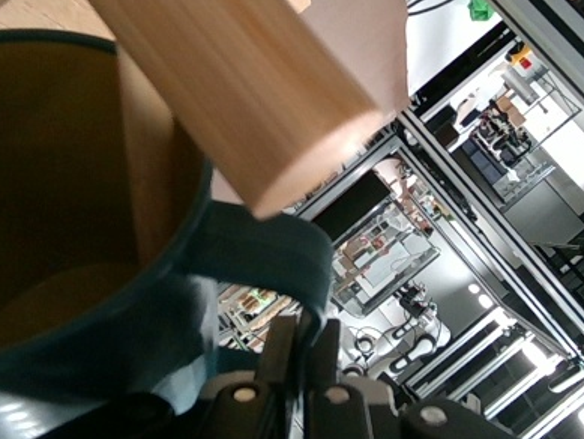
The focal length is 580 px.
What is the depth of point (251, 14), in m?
0.081
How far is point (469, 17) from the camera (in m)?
1.437
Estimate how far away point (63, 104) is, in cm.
14.9
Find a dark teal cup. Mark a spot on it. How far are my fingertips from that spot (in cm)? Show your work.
Where the fingertips would meet: pixel (304, 371), depth ≈ 16.4 cm
Dark teal cup: pixel (11, 316), depth ≈ 17.4 cm
Ahead = object depth - fingertip depth = 17.4 - 16.4 = 1.0 cm
Right of the fingertips ≈ -8.9 cm
Down from the fingertips ≈ -1.2 cm
Straight-line distance = √(ahead² + right² + down²) = √(1.0² + (-8.9)² + (-1.2)²) = 9.0 cm
